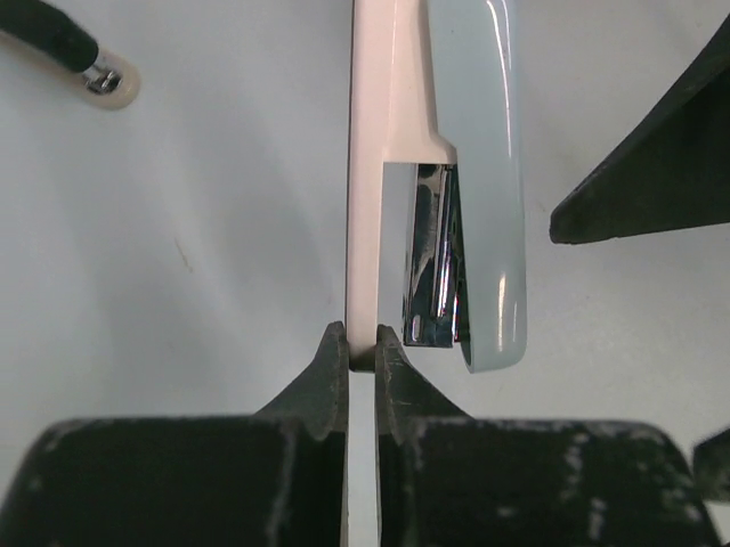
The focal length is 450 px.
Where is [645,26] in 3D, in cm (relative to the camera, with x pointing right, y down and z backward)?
(18.9, -17.1, -30.1)

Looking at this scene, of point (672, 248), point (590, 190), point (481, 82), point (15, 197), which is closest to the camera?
point (481, 82)

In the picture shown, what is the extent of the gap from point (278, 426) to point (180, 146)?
31.8 cm

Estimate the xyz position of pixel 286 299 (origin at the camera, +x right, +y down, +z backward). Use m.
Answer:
(-0.054, 0.015, -0.294)

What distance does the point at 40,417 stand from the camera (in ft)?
0.96

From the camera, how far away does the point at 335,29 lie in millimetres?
311

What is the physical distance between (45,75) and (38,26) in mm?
70

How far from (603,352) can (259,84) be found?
0.29 m

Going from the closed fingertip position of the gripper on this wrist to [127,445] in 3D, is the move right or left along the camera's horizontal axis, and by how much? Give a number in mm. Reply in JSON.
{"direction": "left", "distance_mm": 17}

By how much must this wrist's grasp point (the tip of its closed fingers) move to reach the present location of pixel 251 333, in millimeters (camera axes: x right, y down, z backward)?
(-75, 19, -144)

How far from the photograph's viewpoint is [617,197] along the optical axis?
0.15 meters

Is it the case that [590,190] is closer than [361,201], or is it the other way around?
[361,201]

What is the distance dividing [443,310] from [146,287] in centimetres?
24.4

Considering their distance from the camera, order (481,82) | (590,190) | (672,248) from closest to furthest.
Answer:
(481,82)
(590,190)
(672,248)

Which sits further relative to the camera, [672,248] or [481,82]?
[672,248]

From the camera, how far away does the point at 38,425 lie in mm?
293

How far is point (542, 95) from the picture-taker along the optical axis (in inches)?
11.81

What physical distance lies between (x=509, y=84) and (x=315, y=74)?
9.26 inches

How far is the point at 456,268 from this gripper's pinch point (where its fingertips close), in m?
0.04

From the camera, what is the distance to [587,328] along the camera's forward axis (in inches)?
11.28

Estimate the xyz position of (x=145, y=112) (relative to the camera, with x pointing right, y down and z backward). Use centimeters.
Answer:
(-15.8, -11.7, -31.3)

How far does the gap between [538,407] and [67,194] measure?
0.35 metres

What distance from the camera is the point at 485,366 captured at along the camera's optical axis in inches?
4.98

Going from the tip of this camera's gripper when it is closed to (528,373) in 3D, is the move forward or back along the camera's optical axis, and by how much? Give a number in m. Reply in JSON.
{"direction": "forward", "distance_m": 0.136}

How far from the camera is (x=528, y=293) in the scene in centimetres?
28.9

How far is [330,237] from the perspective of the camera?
29.7 cm

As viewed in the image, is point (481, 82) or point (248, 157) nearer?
point (481, 82)
